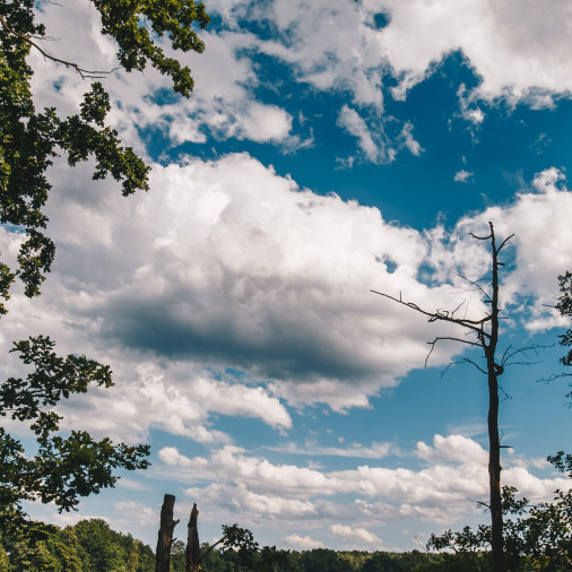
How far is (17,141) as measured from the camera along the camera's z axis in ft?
33.0

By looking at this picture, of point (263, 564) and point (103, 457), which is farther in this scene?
point (263, 564)

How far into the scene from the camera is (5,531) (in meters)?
7.15

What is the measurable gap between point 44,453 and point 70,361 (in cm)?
141

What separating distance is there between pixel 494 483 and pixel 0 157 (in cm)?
1041

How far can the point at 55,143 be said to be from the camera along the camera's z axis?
10581 millimetres

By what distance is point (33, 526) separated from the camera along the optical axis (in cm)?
679

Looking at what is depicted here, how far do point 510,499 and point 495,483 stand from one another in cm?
86

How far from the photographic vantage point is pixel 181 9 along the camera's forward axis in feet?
34.3

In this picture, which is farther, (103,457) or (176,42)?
(176,42)

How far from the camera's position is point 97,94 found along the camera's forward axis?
10.8m

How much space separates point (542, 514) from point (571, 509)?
602 mm

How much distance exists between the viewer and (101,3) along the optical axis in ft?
33.0

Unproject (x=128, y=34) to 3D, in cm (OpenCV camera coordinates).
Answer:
(-278, -437, 1029)

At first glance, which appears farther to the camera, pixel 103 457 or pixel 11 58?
pixel 11 58

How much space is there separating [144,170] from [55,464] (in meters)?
6.08

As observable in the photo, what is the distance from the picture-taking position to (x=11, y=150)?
9.85 m

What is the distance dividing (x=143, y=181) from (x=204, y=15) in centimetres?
313

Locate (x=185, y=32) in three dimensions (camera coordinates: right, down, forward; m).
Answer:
(-1.81, -4.51, 10.55)

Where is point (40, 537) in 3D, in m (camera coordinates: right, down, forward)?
(-2.95, 3.01, 6.51)

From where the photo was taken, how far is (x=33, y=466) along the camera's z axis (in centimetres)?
694
